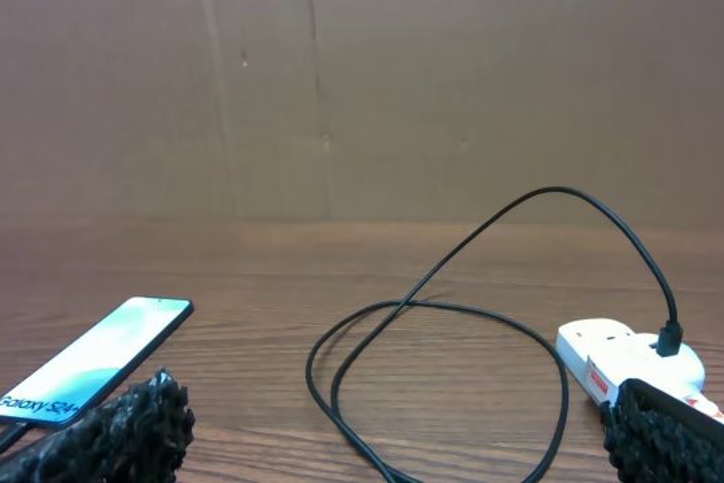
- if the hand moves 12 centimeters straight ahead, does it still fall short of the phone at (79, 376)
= Yes.
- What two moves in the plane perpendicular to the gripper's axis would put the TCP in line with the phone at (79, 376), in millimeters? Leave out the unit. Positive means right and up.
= (-266, -176)
